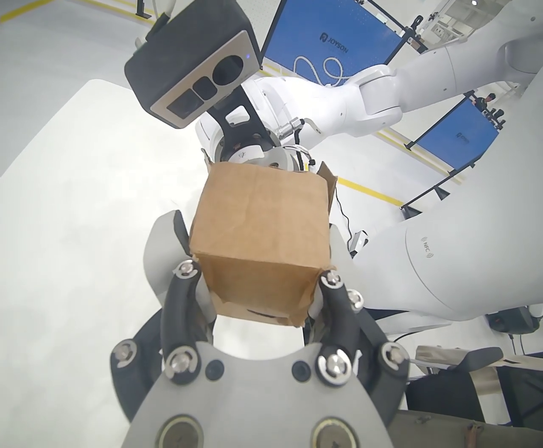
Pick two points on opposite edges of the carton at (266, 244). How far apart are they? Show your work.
Actual size ≈ 7.0 cm
Endpoints: (190, 234), (329, 253)
Apparent size = sqrt((329 - 190)^2 + (253 - 234)^2) = 140 px
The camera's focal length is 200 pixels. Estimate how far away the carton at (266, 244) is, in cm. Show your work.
Depth = focal length * actual size / apparent size = 200 * 7.0 / 140 = 10.0 cm
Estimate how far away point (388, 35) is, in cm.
217.3
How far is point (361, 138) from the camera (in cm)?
281.6
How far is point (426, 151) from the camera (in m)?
3.50
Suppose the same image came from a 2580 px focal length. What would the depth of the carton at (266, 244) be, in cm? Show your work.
Depth = focal length * actual size / apparent size = 2580 * 7.0 / 140 = 129.0 cm
